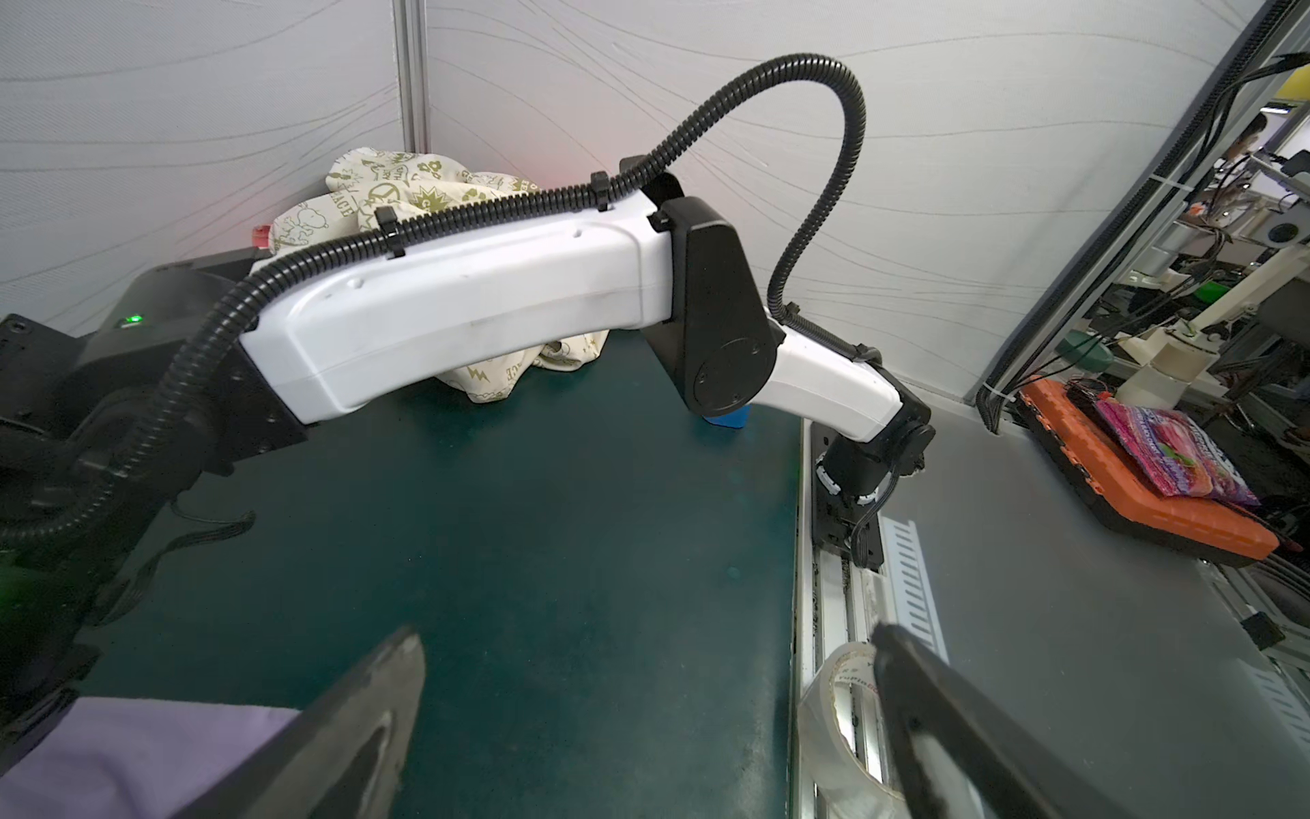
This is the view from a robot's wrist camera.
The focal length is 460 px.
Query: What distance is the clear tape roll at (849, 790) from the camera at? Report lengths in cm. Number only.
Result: 29
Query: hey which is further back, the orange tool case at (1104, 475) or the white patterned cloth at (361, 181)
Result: orange tool case
